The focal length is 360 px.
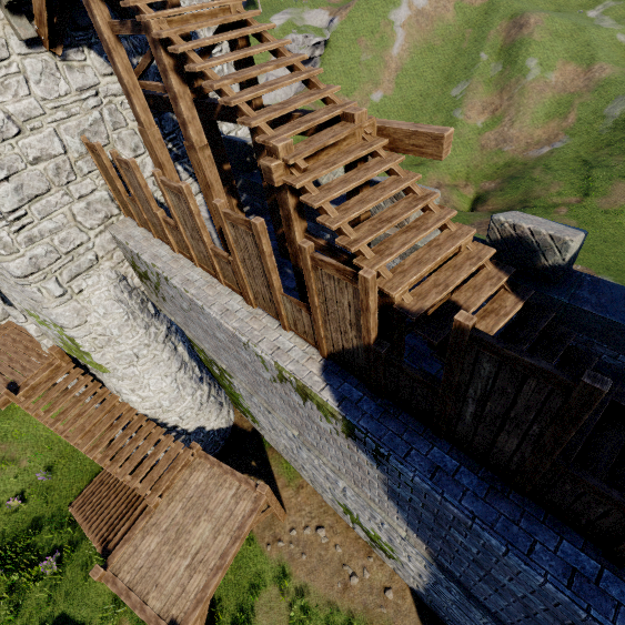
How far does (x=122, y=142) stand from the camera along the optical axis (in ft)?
31.3

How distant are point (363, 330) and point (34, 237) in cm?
851

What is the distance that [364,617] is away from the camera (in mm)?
11544

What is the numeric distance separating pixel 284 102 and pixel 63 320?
8434 millimetres

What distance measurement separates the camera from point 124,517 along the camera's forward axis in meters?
11.9

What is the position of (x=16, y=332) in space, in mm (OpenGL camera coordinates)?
(-10982, -704, -13673)

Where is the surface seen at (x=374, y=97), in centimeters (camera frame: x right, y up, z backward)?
(912, 3145, -5010)

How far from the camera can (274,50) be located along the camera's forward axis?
5.65 meters

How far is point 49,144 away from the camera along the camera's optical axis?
8.20 meters

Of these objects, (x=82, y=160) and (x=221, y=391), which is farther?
(x=221, y=391)

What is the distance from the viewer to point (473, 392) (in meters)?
3.62

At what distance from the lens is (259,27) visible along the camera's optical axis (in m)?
5.47

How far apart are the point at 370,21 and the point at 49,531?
220 ft

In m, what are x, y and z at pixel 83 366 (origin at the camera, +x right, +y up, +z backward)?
(-8.23, -1.93, -13.25)

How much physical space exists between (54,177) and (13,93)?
5.63 feet

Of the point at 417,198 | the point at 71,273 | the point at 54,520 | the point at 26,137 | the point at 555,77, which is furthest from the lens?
the point at 555,77

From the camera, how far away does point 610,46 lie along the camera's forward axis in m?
44.1

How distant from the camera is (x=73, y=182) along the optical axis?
885 centimetres

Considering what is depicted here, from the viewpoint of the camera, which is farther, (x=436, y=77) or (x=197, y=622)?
(x=436, y=77)

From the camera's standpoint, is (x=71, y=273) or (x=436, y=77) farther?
(x=436, y=77)

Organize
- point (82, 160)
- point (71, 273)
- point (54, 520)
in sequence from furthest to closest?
1. point (54, 520)
2. point (71, 273)
3. point (82, 160)

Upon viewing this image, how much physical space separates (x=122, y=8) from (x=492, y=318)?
10.9 m

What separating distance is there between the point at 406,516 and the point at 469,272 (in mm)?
3811
